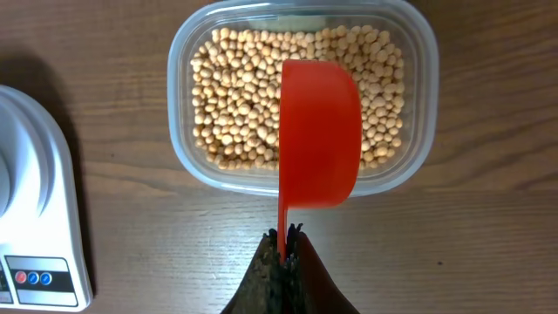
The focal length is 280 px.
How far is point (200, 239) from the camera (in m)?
0.27
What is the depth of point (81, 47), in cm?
25.7
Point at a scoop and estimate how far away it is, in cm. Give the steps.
Location: (320, 130)
Endpoints: (279, 160), (359, 162)
Size in the image = sqrt((359 - 279)^2 + (162 - 160)^2) = 80 px
Real size: about 2.6 cm
Distance = focal length * real size / size in the image = 280 * 2.6 / 80 = 9.1 cm
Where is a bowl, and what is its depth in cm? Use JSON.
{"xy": [307, 16], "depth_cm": 17.1}
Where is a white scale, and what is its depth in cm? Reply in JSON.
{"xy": [45, 284], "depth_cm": 27.2}
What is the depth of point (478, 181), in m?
0.23
